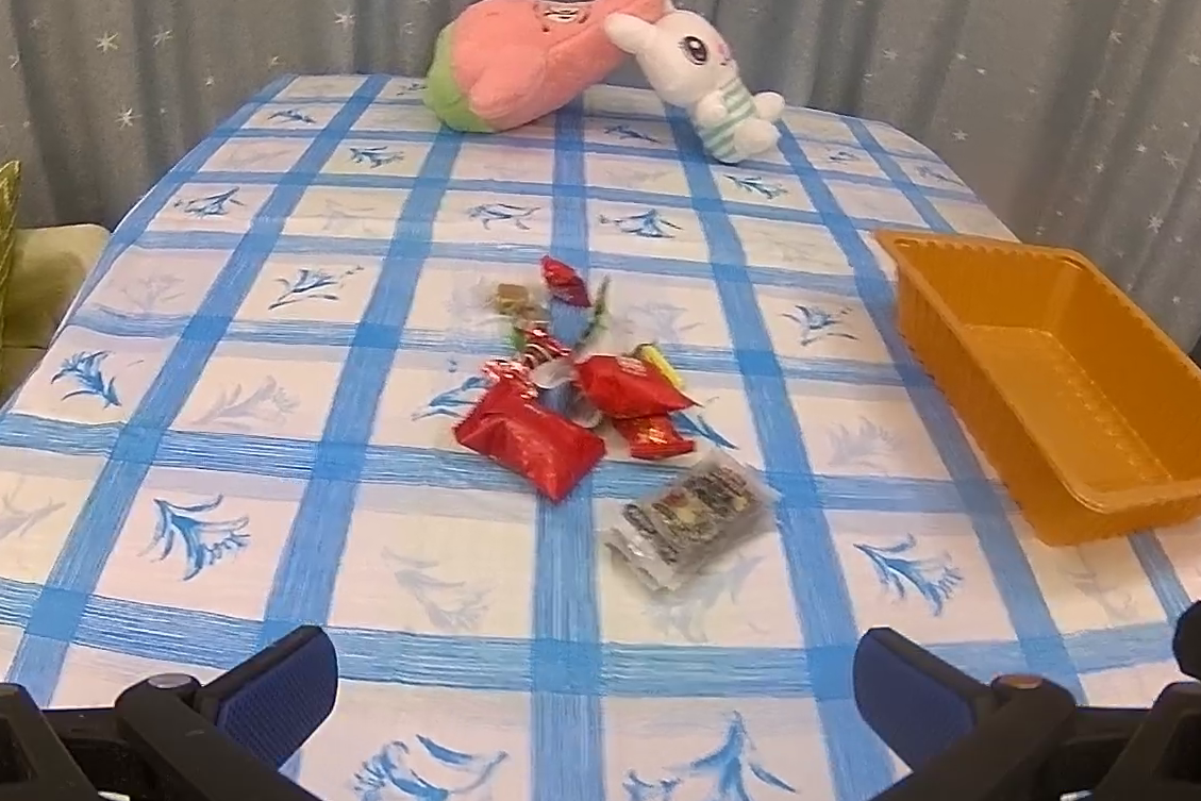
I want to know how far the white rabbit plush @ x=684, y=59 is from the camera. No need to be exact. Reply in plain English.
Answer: The camera sees the white rabbit plush @ x=684, y=59 at a depth of 25 inches.
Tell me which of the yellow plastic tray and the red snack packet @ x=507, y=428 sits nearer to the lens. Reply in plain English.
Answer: Out of the yellow plastic tray and the red snack packet @ x=507, y=428, closest to the camera is the red snack packet.
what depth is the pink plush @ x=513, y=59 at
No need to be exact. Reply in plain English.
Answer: The camera sees the pink plush @ x=513, y=59 at a depth of 25 inches.
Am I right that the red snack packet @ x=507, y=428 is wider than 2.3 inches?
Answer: No.
